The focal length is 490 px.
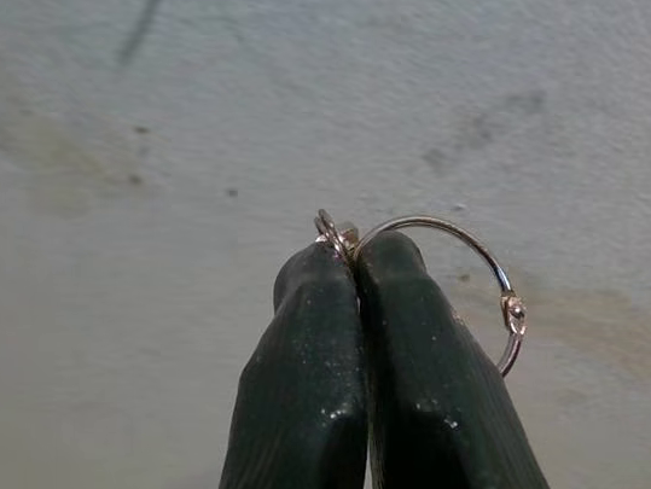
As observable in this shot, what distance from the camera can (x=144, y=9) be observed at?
0.663 feet

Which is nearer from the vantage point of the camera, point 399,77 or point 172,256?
point 399,77

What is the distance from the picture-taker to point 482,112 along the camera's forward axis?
18.6cm

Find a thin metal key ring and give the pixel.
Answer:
[460, 274]

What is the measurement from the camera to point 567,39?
168 mm

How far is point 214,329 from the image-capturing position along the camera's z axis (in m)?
0.265

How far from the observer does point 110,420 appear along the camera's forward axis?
0.327m

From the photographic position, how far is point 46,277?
0.288m

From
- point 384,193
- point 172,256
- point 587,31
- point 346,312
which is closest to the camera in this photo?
point 346,312

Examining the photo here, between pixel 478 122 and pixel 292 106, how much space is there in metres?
0.074

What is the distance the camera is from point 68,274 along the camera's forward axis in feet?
0.926

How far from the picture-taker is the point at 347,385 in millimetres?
59

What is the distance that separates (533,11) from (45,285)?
0.290 metres

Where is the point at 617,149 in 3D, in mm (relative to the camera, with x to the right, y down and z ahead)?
(105, -34, 178)

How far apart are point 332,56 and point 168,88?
7.6cm

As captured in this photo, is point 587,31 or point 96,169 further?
point 96,169

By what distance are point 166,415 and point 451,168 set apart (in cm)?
23.3

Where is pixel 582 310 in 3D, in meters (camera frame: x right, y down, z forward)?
(0.108, 0.028, 0.208)
